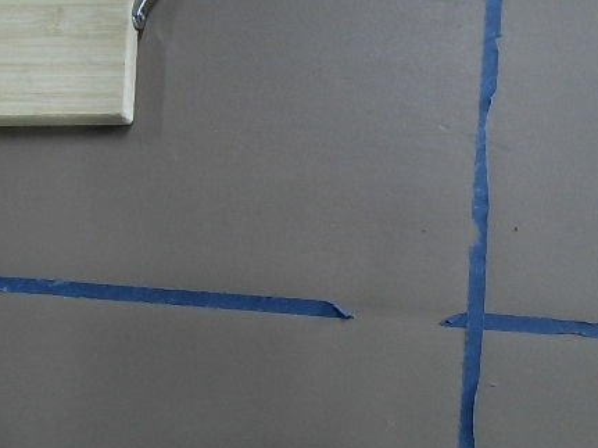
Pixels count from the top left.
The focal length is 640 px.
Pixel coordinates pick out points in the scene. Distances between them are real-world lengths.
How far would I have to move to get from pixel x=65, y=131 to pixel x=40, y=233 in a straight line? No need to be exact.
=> around 7 cm
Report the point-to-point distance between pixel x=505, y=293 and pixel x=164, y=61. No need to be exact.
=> around 26 cm
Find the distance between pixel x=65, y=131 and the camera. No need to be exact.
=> around 42 cm
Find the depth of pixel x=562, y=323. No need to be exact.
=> around 38 cm
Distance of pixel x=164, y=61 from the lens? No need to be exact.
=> around 42 cm
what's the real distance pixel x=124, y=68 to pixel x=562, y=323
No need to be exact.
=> around 31 cm
